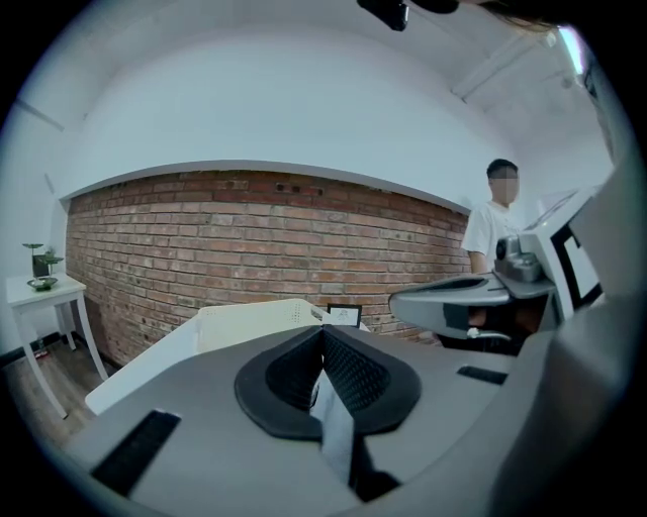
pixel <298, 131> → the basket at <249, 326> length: 78 cm
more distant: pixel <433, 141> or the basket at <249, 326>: Pixel <433, 141>
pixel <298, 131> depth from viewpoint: 54 cm
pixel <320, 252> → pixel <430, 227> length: 72 cm
